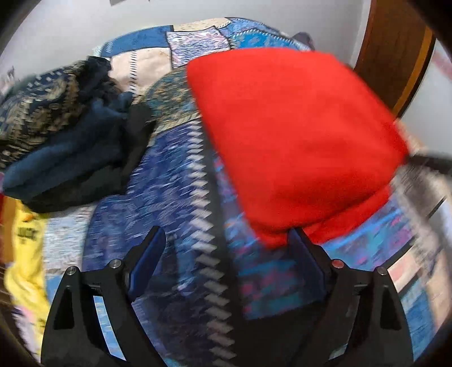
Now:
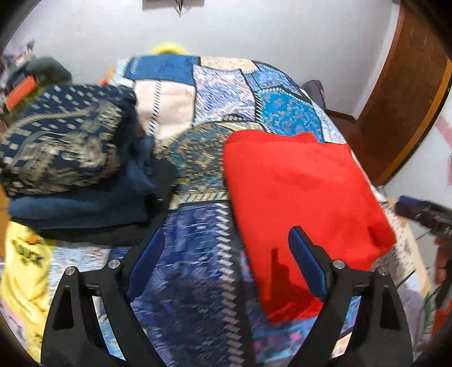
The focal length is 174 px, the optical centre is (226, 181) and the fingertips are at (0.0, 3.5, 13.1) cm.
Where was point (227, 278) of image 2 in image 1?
[199, 192]
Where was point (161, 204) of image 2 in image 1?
[135, 140]
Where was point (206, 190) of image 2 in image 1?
[180, 116]
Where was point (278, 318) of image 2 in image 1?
[275, 241]
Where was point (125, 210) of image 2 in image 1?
[97, 149]
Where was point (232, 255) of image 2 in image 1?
[205, 165]
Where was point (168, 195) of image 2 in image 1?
[144, 133]
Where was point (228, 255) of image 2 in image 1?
[200, 165]
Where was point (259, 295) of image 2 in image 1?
[243, 208]
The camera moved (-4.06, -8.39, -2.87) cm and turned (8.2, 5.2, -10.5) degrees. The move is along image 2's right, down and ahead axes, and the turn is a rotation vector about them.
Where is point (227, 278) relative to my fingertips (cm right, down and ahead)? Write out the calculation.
Match in image 1: (199, 192)
Lens distortion: too large to triangulate
Depth by eye ~ 17.3 cm
Right of the camera ~ 0.1 cm
Down from the camera ~ 10.9 cm
From the fingertips = (right, down, depth) - fingertips = (0.1, 10.9, 17.3) - (0.0, 3.5, 13.1) = (0.1, 7.4, 4.2) cm
Would closing now pinch that exact spot? no
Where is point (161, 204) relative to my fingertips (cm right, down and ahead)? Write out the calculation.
Match in image 1: (135, 140)
Lens distortion: too large to triangulate
Depth by eye ~ 23.6 cm
Right of the camera ~ -9.3 cm
Down from the camera ~ 3.3 cm
From the fingertips = (right, down, depth) - fingertips = (-9.3, 3.3, 23.6) - (0.0, 3.5, 13.1) = (-9.3, -0.2, 10.5) cm
Would closing now pinch that exact spot? no
